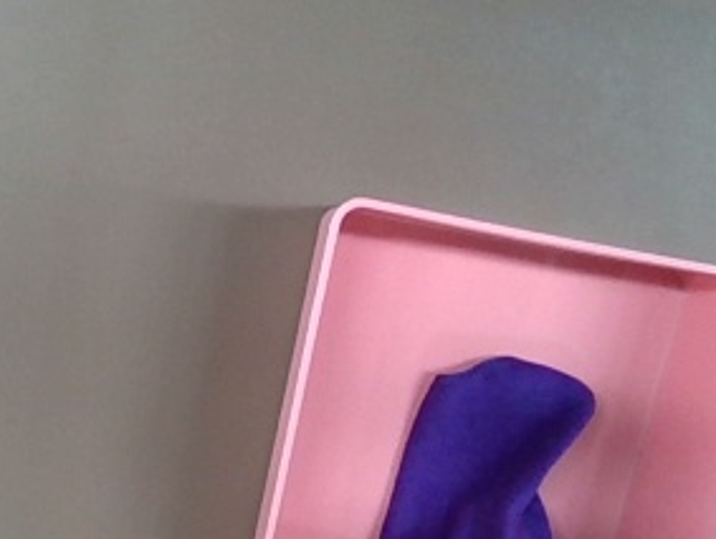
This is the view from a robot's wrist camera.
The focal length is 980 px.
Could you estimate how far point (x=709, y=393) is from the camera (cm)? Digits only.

57.7

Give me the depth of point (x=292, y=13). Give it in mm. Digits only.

560

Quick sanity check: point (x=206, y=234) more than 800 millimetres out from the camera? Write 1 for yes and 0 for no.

0

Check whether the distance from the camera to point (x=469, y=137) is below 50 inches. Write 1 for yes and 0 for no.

1

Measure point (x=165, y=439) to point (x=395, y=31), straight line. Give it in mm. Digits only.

271

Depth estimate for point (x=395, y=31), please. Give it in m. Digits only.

0.571

